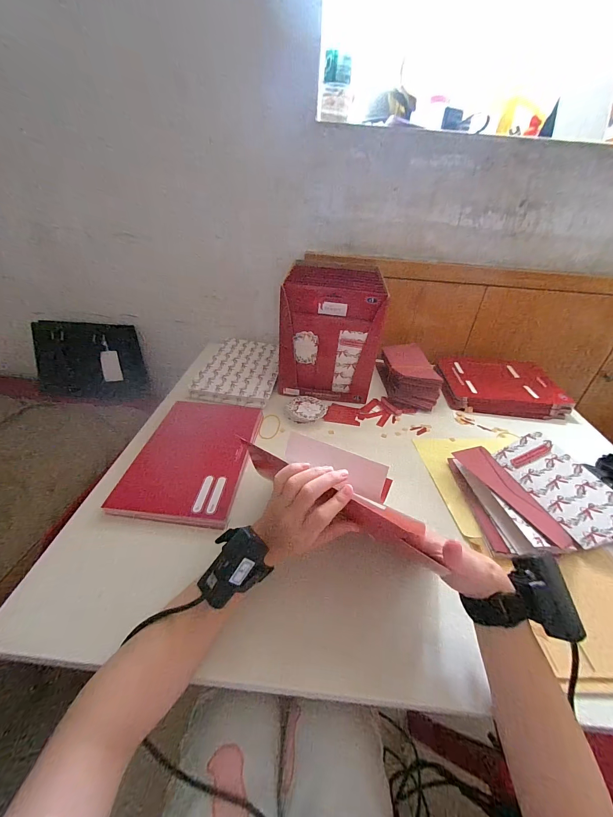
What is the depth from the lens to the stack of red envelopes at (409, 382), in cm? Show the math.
Edge pixels: (409, 344), (409, 409)
Actual span across the view ≈ 15.9 cm
Span in the image = 409 - 344 = 65 px
Focal length ≈ 310 px
Depth = focal length * actual span / span in the image = 310 * 15.9 / 65 = 75.8 cm
